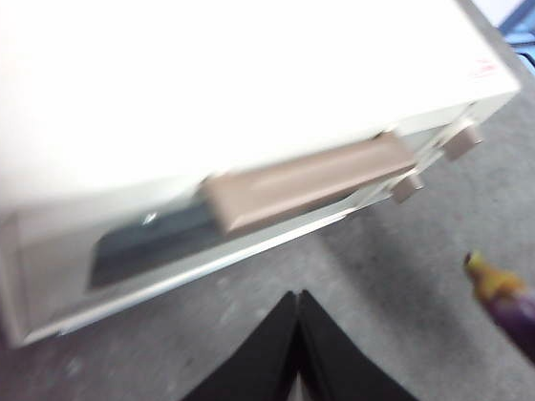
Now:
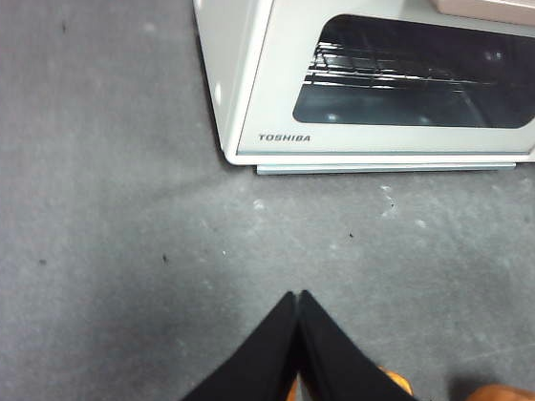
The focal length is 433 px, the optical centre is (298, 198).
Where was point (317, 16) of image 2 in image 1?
[81, 244]
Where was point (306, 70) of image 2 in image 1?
[87, 268]
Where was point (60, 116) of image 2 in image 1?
out of view
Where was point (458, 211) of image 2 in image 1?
[296, 282]
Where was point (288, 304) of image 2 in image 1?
on the gripper
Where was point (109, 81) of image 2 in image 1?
out of view
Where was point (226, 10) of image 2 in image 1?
out of view
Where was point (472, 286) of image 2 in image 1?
hidden
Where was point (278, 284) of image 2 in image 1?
out of view
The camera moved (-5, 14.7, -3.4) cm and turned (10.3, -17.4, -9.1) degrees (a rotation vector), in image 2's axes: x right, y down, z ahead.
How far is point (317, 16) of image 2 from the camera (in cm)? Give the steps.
Same point in image 1: (81, 244)
Lens distortion: small
With the camera's turn undone = (81, 244) rotated by (-10.3, 17.4, 9.1) degrees = (214, 294)
Disparity in y = 294 - 16 = 278 px
Pixels from centre = 294 - 198 = 96 px
Depth = (focal length * move down - pixels from centre * move ahead) / disparity = (433 * 14.7 - 96 * (-3.4)) / 278 = (6365.1 - (-326.4)) / 278 = 6691.5 / 278 = 24.1 cm
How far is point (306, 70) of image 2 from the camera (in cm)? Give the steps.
Same point in image 1: (87, 268)
Lens distortion: small
With the camera's turn undone = (87, 268) rotated by (-10.3, 17.4, 9.1) degrees = (214, 317)
Disparity in y = 317 - 70 = 247 px
Pixels from centre = 317 - 198 = 119 px
Depth = (focal length * move down - pixels from centre * move ahead) / disparity = (433 * 14.7 - 119 * (-3.4)) / 247 = (6365.1 - (-404.6)) / 247 = 6769.7 / 247 = 27.4 cm
